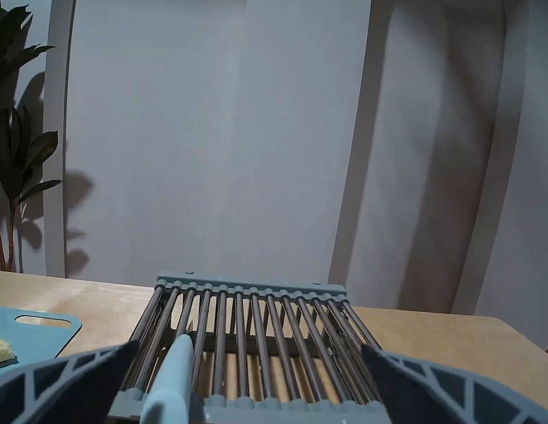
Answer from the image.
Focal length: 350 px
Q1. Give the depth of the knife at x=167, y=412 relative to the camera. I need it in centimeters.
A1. The depth is 12 cm.

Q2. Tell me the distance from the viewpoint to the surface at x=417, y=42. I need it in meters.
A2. Looks like 1.63 m.

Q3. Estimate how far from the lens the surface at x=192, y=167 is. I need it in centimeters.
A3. The camera is 161 cm from the surface at x=192, y=167.

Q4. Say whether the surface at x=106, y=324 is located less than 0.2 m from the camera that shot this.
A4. nope

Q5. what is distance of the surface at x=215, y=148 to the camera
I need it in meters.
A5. Maybe 1.61 m.

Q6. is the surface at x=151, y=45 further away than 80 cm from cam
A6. yep

